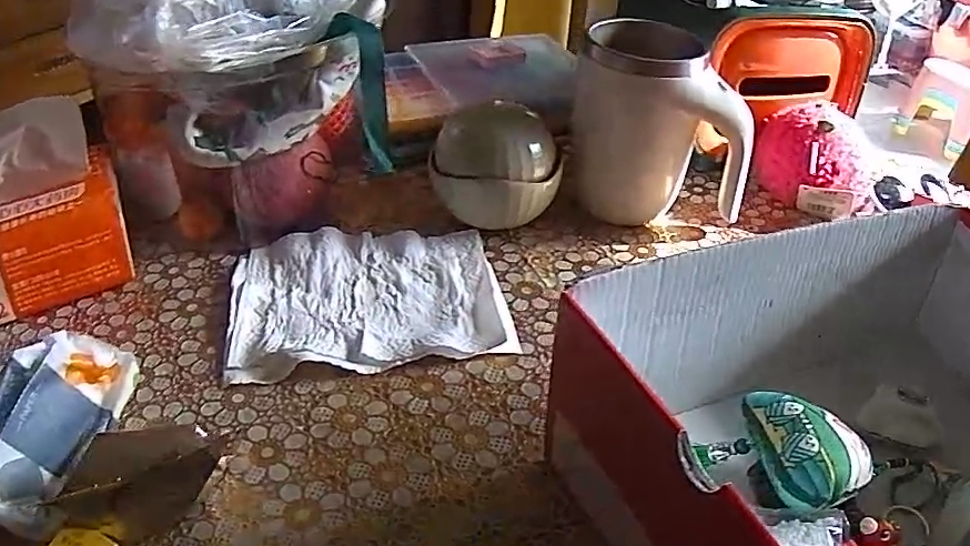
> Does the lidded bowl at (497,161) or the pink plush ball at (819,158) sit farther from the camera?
the pink plush ball
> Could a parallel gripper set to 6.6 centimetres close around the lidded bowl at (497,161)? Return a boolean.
false
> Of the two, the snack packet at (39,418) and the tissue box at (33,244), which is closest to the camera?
the snack packet
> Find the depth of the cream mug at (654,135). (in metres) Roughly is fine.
0.55 metres
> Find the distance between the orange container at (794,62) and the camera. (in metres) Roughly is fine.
0.64 metres
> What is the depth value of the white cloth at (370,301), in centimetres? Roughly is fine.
50 centimetres
